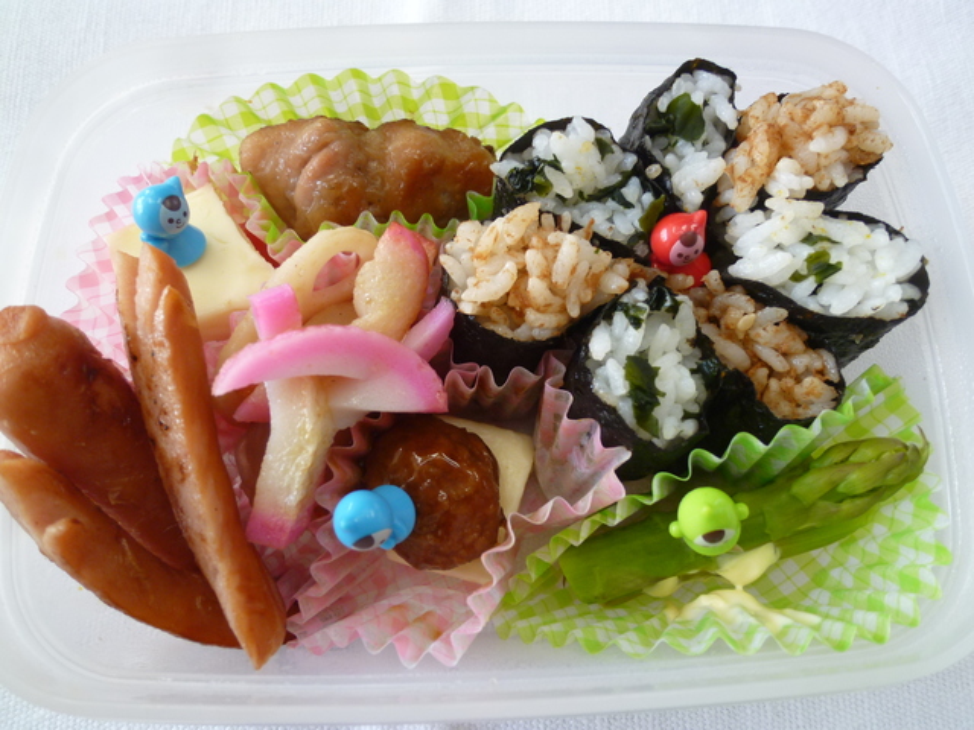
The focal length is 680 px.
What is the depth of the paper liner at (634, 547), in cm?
15.0
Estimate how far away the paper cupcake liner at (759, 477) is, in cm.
15.0
